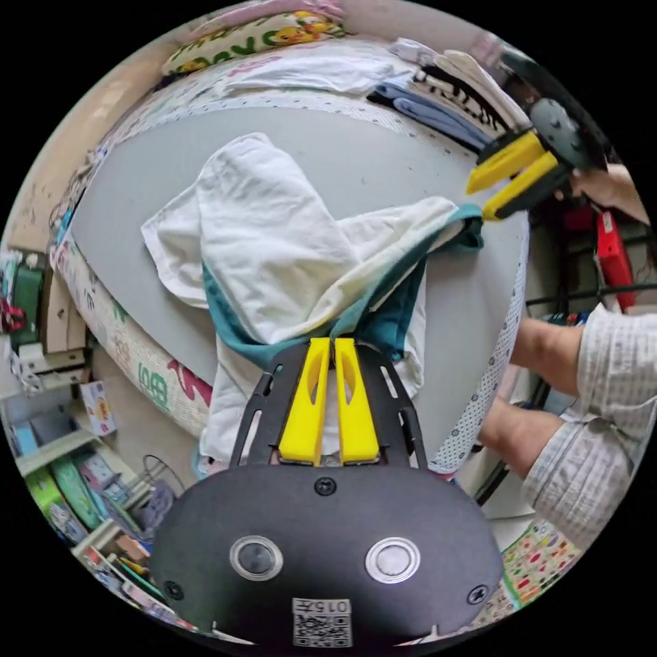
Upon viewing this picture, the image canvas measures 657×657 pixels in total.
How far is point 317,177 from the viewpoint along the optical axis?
0.911ft

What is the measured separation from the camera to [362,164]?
0.27 metres

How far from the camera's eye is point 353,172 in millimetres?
274

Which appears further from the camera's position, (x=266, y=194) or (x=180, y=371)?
(x=180, y=371)

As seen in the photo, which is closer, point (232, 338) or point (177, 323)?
point (232, 338)

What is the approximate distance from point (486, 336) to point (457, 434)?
18.0 centimetres

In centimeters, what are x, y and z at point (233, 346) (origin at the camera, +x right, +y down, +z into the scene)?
(-12.1, 2.3, 22.9)

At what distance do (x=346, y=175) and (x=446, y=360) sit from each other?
1.158 ft

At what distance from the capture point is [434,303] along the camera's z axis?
0.27 metres

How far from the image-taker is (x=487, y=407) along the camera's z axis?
276mm

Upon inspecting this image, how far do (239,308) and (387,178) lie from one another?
0.32 m

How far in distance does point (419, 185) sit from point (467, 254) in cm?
15.0

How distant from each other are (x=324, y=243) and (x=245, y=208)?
4.65 inches

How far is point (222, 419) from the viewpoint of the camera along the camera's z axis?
260mm

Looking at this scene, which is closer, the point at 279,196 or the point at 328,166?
the point at 279,196

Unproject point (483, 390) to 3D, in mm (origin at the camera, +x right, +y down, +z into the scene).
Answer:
(280, 109, 271)

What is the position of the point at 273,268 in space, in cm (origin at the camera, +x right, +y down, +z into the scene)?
(-6.5, -7.1, 22.0)

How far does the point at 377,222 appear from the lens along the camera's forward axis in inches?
10.80

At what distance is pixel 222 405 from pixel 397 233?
37.9cm

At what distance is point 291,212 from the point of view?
8.50 inches

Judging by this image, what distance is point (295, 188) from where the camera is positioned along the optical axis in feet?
0.70
